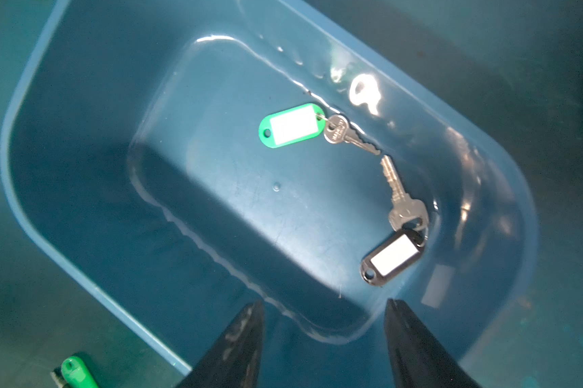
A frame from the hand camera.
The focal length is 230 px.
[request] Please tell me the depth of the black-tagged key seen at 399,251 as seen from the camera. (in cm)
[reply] The z-distance from the camera to the black-tagged key seen at 399,251 is 15.6 centimeters.
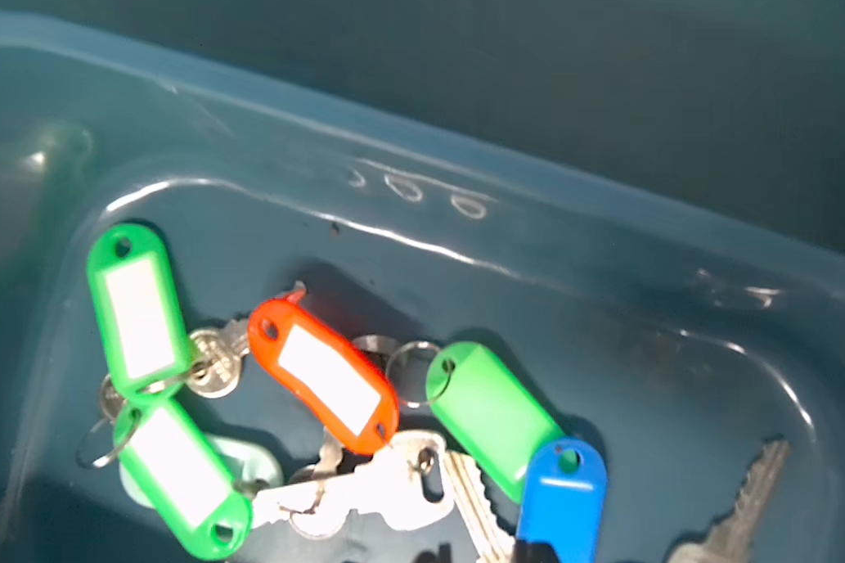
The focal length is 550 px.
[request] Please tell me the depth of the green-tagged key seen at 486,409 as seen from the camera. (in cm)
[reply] The z-distance from the camera to the green-tagged key seen at 486,409 is 14.8 centimeters.
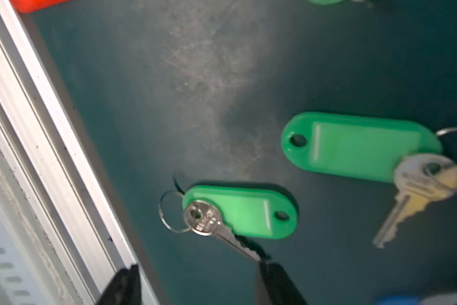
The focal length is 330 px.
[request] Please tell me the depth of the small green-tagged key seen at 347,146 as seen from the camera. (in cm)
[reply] The z-distance from the camera to the small green-tagged key seen at 347,146 is 11.2 centimeters.
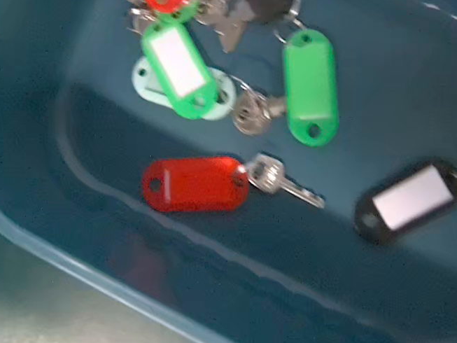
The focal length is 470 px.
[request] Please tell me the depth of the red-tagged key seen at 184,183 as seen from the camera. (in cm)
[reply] The z-distance from the camera to the red-tagged key seen at 184,183 is 21.5 centimeters.
